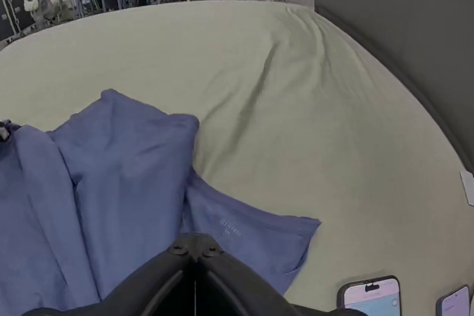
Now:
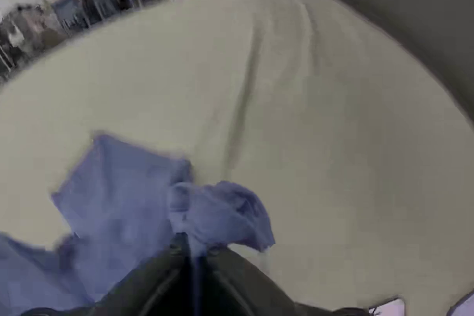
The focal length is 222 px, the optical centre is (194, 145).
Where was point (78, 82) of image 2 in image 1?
[91, 50]
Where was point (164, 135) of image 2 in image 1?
[175, 106]
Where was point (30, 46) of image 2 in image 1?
[42, 16]
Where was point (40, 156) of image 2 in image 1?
[38, 106]
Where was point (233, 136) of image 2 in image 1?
[242, 118]
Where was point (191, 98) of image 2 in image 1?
[206, 81]
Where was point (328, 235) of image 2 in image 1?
[325, 216]
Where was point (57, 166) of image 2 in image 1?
[56, 117]
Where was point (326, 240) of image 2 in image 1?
[323, 220]
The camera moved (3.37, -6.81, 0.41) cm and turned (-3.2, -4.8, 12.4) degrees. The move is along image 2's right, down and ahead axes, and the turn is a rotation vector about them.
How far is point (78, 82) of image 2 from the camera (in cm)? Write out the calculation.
In image 1: (91, 50)
Lens distortion: too large to triangulate
Depth ≈ 66.0 cm
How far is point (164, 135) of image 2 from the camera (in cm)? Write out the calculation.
In image 1: (175, 106)
Lens distortion: small
Corrected for the turn = (175, 106) rotated by (3.2, 4.8, -12.4) degrees = (184, 96)
Parallax in y = 96 − 135 = -39 px
Pixels from centre = 96 − 145 = -49 px
Depth = (focal length × move down − pixels from centre × move ahead) / parallax = (222 × (-6.81) − (-49) × 0.41) / (-39) = (-1511.82 − (-20.09)) / (-39) = -1491.73 / (-39) = 38.2 cm
